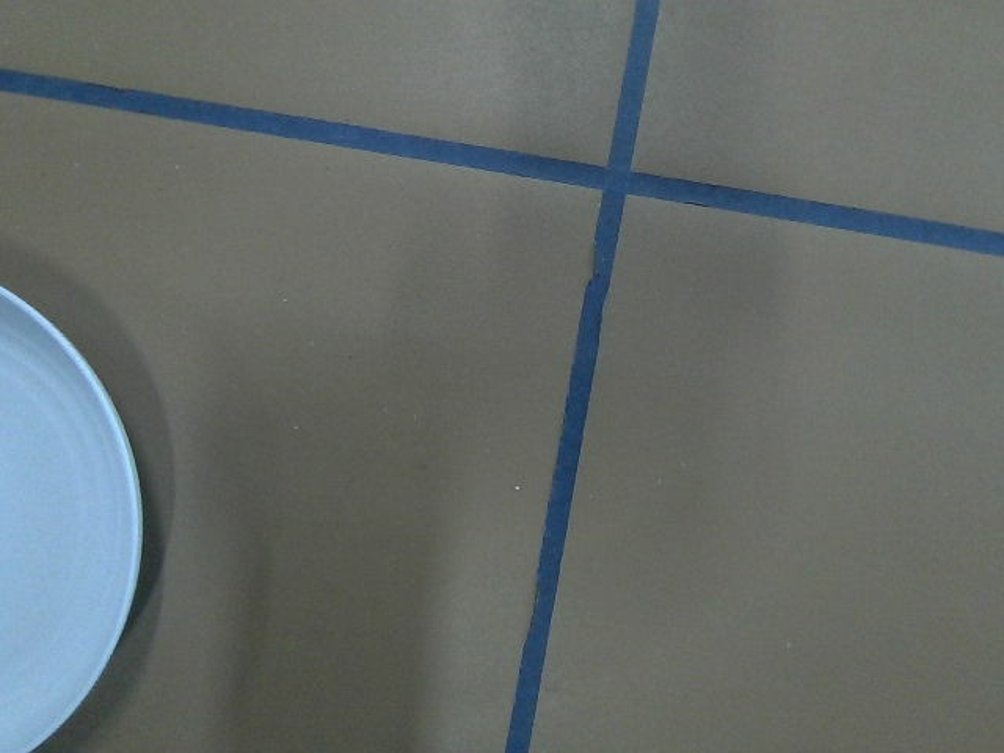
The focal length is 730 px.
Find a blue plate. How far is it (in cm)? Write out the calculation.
Position in the image: (55, 534)
Endpoints: (71, 344), (71, 716)
Apparent span = 716 - 344 = 372 px
Real span ≈ 15.5 cm
Distance from the camera = focal length · real span / apparent span = 730 · 15.5 / 372 = 30.4 cm
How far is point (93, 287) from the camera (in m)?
0.321
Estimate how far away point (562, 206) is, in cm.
31.8
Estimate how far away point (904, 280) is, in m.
0.317
